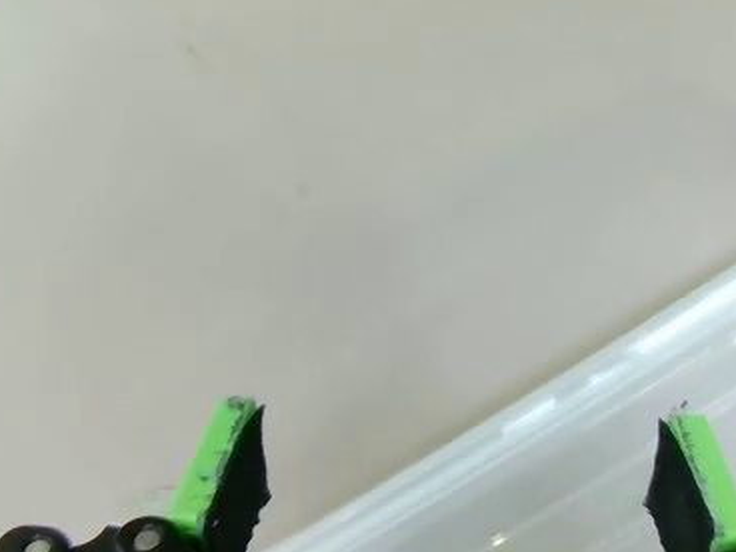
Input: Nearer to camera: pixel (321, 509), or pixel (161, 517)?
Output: pixel (161, 517)
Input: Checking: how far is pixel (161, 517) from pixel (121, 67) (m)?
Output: 0.299 m
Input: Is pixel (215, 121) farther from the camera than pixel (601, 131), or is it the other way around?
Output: pixel (215, 121)
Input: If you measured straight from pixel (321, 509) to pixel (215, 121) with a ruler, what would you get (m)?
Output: 0.183 m
